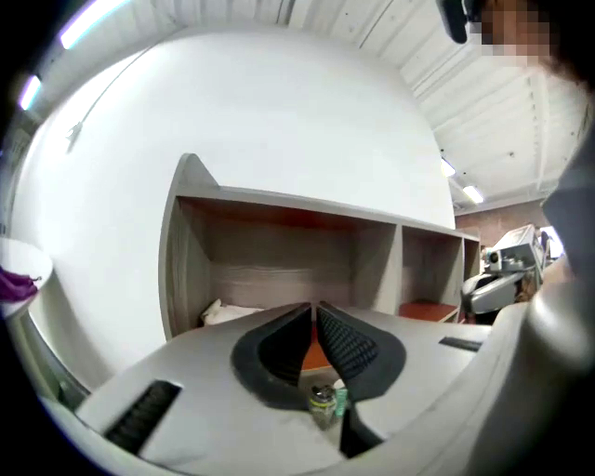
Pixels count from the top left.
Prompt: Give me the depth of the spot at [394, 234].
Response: ~200 millimetres

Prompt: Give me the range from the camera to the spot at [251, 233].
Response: ~260 millimetres

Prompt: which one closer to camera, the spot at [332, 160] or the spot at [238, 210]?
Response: The spot at [238, 210]

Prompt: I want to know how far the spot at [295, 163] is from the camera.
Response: ~315 millimetres

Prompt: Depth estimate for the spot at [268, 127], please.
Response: ~307 millimetres

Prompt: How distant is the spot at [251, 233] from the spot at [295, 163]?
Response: ~194 millimetres

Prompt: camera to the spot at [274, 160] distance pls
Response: ~303 millimetres

